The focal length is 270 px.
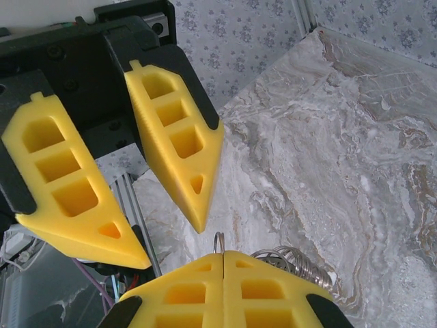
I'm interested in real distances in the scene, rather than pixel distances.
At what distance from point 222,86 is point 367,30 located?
0.403 metres

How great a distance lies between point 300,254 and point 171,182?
43.1 centimetres

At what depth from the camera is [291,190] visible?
1.806 ft

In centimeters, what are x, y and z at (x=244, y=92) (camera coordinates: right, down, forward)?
(7.3, -20.8, 77.2)

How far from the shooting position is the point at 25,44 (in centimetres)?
9.8

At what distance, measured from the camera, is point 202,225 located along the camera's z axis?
0.308 feet

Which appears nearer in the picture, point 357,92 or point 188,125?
point 188,125

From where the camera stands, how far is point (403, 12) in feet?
1.723

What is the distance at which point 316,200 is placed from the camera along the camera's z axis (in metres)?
0.514

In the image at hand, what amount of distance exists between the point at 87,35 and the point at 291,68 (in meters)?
0.708

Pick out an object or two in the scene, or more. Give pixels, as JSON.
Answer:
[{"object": "thin wire keyring", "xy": [219, 239]}]

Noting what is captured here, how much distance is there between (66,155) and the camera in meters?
0.087

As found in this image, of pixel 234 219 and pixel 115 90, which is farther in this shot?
pixel 234 219

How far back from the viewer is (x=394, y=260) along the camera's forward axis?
1.337 feet

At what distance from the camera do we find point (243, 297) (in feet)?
0.216

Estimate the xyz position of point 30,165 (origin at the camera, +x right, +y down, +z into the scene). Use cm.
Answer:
(-5.9, 0.0, 8.2)

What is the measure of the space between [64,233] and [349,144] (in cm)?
55.8

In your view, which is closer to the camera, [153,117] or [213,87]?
[153,117]
